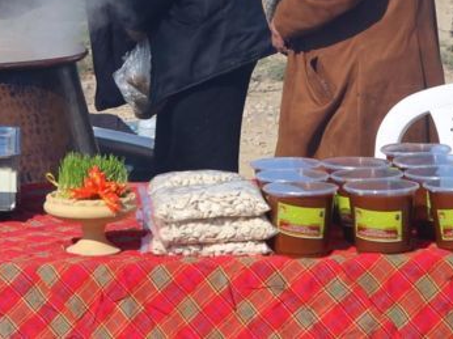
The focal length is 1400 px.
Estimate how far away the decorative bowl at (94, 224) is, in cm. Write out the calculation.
Edge pixels: (42, 207), (134, 207)
True size ~ 18.2 cm
Apparent size = 134 - 42 = 92 px
Distance from the camera = focal length * true size / apparent size = 1400 * 18.2 / 92 = 277.0 cm
